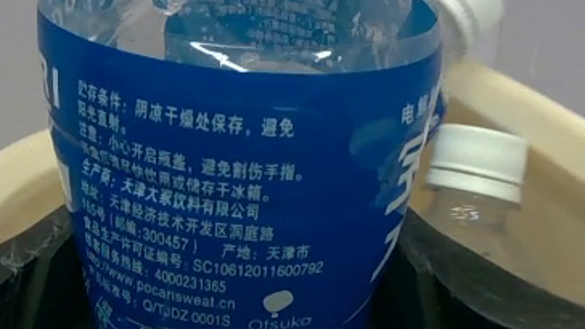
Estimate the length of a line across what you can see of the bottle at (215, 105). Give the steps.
Actual size ≈ 5.5 cm
Opposite edges: (49, 105), (433, 105)
Apparent size = 433 − 49 = 384 px
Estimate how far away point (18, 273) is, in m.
0.090
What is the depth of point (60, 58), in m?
0.084
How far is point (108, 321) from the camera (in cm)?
10.1
